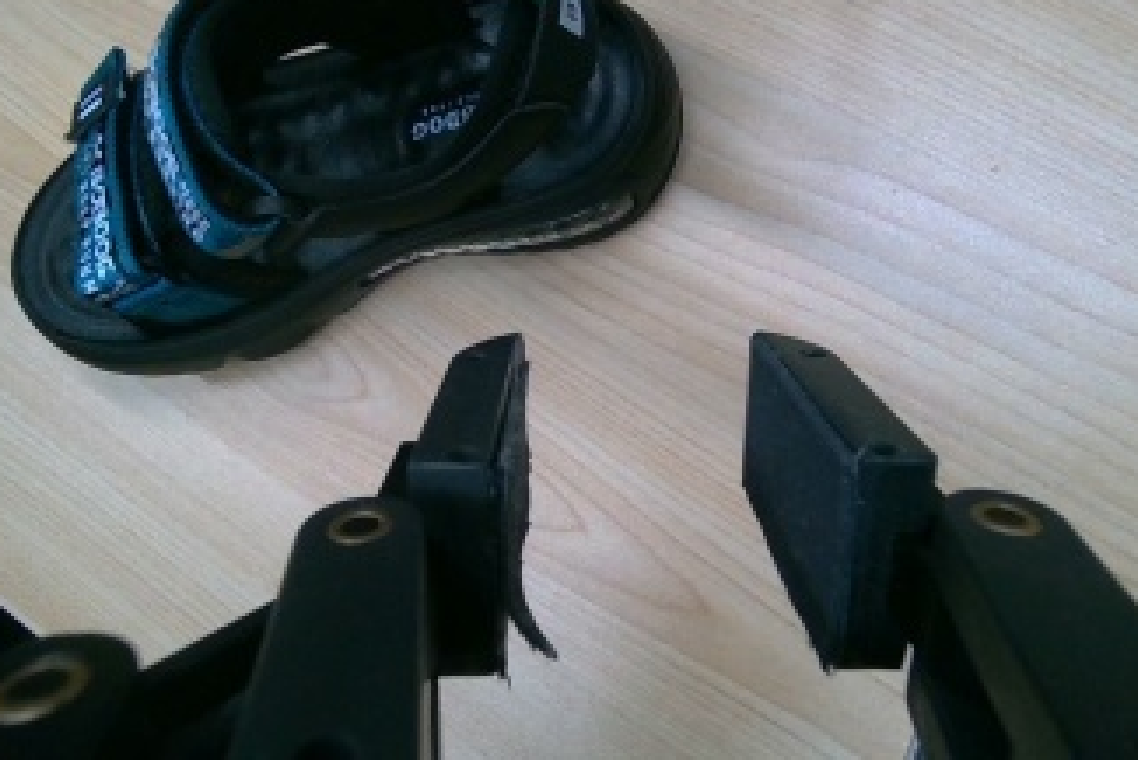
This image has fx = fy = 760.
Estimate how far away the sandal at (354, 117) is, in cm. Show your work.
Actual size ≈ 17.9 cm
Opposite edges: (18, 237), (635, 18)
Size in the image = √((635 - 18)² + (237 - 18)²) = 655 px
Depth = focal length · actual size / size in the image = 760 · 17.9 / 655 = 20.8 cm
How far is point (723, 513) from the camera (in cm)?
20.6
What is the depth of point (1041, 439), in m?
0.20
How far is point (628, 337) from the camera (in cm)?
21.7
